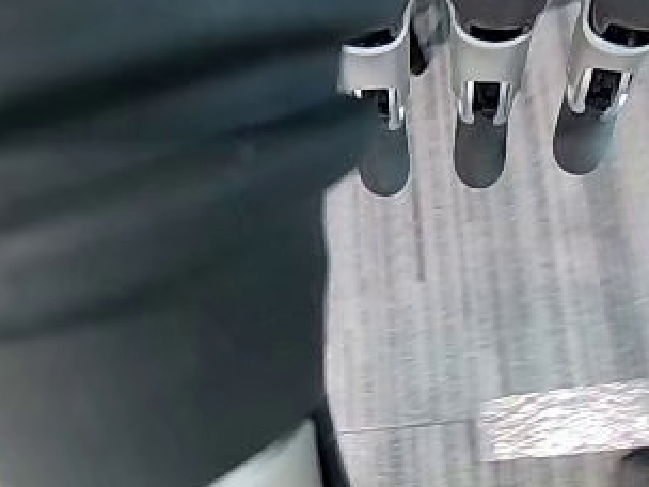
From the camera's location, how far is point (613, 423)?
0.506 m

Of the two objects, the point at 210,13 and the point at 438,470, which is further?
the point at 438,470

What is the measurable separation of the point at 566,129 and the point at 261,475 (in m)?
0.120

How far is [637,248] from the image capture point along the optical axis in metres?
0.518

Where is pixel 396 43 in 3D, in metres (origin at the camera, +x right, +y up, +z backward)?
(0.014, 0.039, -0.125)

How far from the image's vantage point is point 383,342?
0.648 meters

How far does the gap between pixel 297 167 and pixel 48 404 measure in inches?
1.14

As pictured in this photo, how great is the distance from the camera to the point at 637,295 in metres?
0.512

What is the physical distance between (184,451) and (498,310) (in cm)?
54.8

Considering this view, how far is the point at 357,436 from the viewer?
0.645 m

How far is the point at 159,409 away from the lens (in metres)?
0.062

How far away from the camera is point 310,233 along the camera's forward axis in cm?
6.5

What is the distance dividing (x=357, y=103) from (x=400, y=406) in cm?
58.9

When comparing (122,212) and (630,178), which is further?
(630,178)

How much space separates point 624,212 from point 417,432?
28.0 cm

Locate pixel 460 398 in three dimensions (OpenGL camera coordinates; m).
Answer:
(0.125, -0.144, -0.589)

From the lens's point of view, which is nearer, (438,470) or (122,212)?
(122,212)

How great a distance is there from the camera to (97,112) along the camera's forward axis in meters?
0.049

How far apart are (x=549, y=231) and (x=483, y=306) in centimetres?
9.4

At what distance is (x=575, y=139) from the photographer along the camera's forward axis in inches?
6.02

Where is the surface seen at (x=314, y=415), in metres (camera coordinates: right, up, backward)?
(-0.001, -0.019, -0.074)
